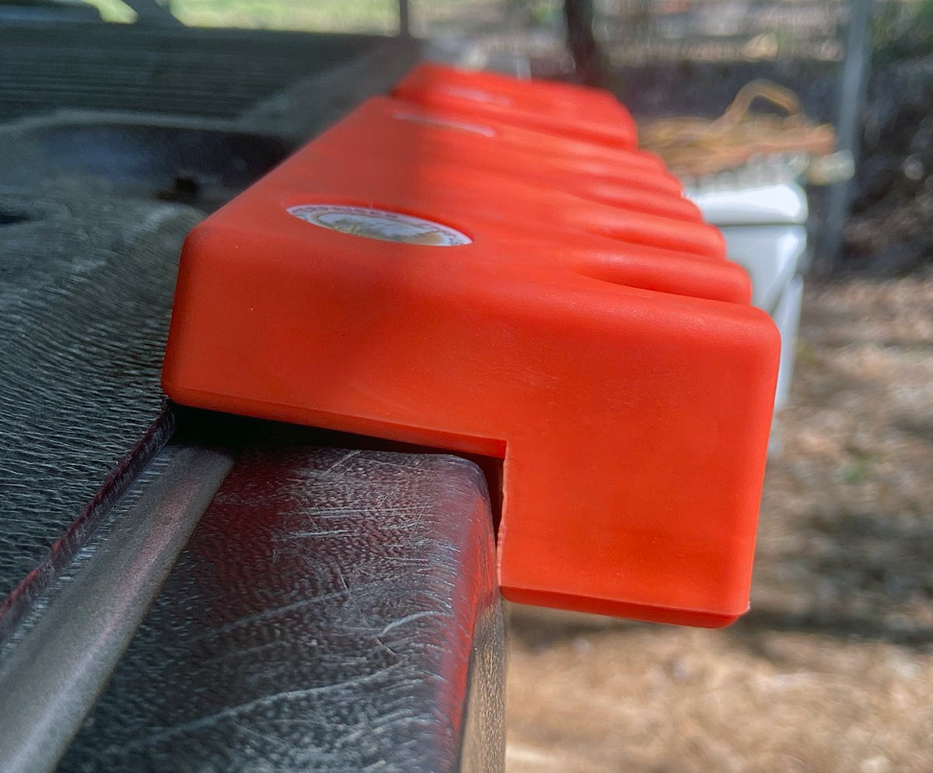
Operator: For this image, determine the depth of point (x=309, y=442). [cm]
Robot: Close to 31.9 centimetres.
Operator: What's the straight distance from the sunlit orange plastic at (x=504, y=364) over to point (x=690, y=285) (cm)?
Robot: Around 6.1 centimetres, point to point.
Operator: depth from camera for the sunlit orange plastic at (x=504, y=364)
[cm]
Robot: The camera is 30.2 centimetres from the sunlit orange plastic at (x=504, y=364).
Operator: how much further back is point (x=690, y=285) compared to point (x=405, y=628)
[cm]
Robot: Roughly 8.2 centimetres farther from the camera.
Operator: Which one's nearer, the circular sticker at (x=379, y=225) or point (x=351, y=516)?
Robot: The closer one is point (x=351, y=516).
